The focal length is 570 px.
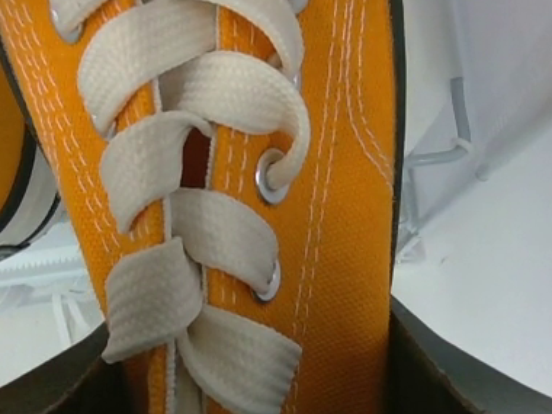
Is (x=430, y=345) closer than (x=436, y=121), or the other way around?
(x=430, y=345)

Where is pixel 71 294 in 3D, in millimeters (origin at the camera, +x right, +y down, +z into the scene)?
(-176, 75, 485)

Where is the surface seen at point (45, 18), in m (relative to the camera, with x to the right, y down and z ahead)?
(-0.035, -0.029, 0.087)

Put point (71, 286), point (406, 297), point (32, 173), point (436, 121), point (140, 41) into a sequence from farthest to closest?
point (406, 297) > point (71, 286) > point (436, 121) > point (32, 173) > point (140, 41)

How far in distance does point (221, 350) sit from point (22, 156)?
0.337ft

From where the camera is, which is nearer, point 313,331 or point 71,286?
point 313,331

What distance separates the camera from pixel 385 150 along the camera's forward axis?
0.101 m

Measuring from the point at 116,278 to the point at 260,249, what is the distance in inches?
0.90

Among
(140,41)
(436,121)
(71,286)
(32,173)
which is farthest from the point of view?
(71,286)

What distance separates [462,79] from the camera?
0.183 m

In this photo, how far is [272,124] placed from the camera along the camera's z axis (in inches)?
3.48

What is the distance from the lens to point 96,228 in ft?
0.305

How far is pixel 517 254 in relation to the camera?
484mm

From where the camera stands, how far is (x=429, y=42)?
18.4 cm

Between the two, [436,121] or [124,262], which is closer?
[124,262]

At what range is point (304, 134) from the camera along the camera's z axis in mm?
90

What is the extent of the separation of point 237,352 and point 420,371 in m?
0.031

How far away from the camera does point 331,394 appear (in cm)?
9.8

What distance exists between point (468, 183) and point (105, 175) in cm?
14.6

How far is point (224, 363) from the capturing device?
8.9 centimetres

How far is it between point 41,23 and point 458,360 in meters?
0.087

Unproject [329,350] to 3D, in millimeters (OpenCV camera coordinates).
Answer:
(9, 25, 98)

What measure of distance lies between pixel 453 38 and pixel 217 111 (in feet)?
0.405
